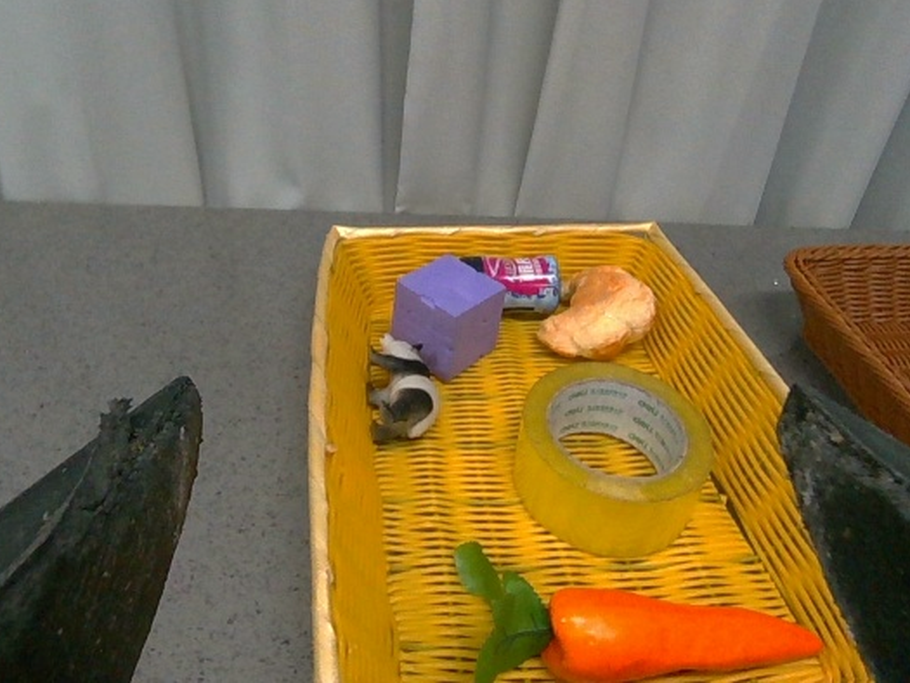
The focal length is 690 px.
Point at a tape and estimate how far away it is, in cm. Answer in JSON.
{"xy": [623, 517], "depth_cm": 36.7}
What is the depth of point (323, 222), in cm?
69.9
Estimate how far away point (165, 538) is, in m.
0.088
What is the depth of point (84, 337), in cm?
52.8
